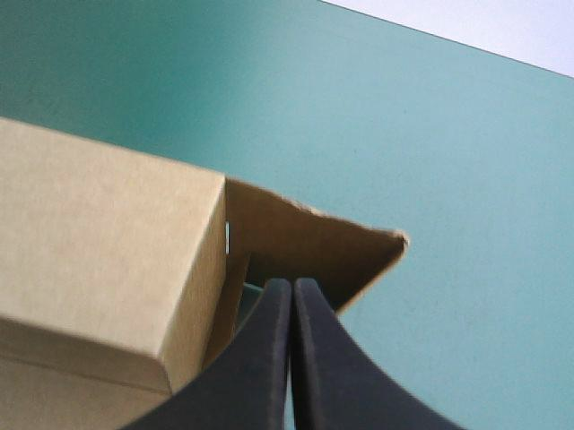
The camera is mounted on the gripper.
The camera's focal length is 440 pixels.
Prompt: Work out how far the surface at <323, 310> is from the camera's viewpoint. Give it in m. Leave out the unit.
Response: 0.099

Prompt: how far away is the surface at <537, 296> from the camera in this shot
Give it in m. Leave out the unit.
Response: 0.431

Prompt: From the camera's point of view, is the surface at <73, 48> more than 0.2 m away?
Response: yes

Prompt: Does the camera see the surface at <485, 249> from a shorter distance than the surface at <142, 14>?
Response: yes

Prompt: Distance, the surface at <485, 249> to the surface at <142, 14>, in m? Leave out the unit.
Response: 0.463

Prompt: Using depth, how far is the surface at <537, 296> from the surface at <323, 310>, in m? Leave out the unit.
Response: 0.413

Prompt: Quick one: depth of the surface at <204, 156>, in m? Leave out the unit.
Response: 0.451

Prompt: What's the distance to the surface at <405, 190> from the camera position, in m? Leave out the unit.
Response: 0.466

